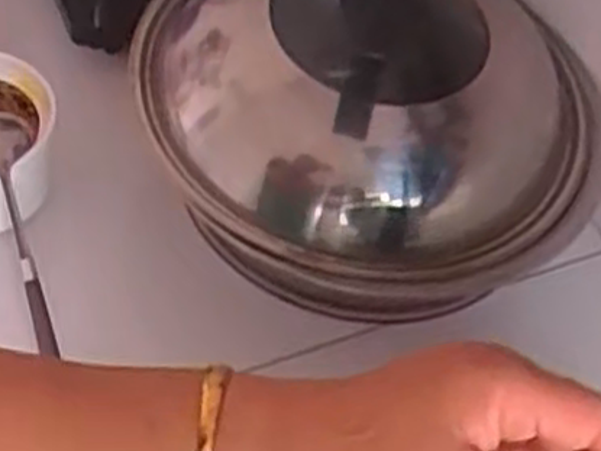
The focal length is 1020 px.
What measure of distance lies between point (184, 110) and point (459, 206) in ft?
0.773

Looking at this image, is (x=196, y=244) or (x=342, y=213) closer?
(x=342, y=213)

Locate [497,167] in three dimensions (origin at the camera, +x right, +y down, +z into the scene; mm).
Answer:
(141, -42, 746)

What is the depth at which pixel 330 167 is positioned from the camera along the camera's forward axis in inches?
28.48

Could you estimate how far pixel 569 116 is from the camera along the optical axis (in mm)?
789

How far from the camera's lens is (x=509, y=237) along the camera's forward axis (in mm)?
728

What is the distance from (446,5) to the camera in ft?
2.521

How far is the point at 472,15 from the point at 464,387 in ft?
1.600

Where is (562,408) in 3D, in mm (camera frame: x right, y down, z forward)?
(85, 59, 345)

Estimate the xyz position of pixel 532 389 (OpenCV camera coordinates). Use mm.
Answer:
(75, 53, 344)

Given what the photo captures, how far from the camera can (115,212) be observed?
812mm

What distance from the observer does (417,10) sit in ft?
2.507

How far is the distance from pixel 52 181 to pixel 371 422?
1.695 feet

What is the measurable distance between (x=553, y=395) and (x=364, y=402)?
0.062m

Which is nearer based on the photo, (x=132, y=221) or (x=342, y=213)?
(x=342, y=213)

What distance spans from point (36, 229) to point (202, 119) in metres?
0.174

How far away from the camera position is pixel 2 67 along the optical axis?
795 millimetres

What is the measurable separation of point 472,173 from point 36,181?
337 millimetres

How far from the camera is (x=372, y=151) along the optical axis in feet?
2.392

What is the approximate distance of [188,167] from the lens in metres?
0.717
